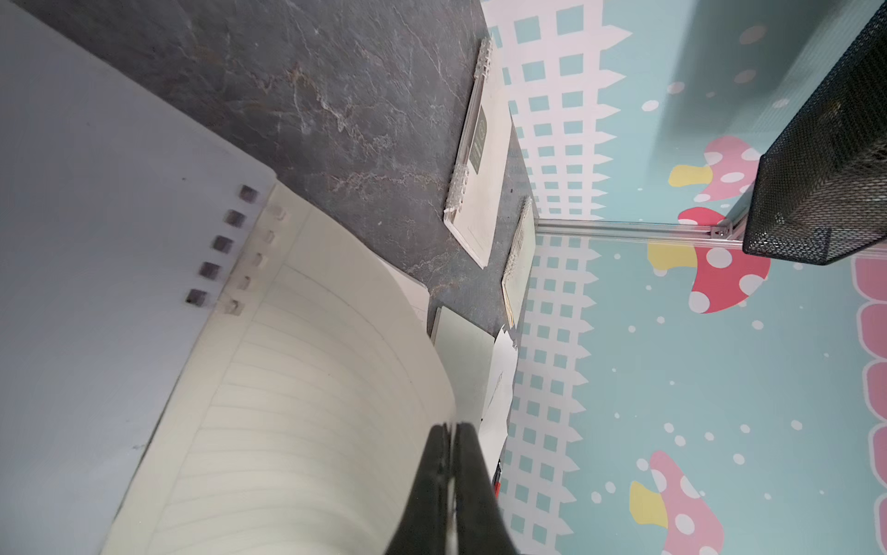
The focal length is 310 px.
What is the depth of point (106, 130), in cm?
9.6
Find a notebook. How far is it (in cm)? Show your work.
Pixel: (478, 172)
Edge pixels: (464, 248), (498, 62)
Size in pixels = sqrt((498 - 464)**2 + (248 - 62)**2) = 189 px
Real size ~ 21.4 cm
Depth = focal length * real size / size in pixels = 310 * 21.4 / 189 = 35.1 cm
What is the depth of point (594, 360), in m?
0.752
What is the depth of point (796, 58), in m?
0.357
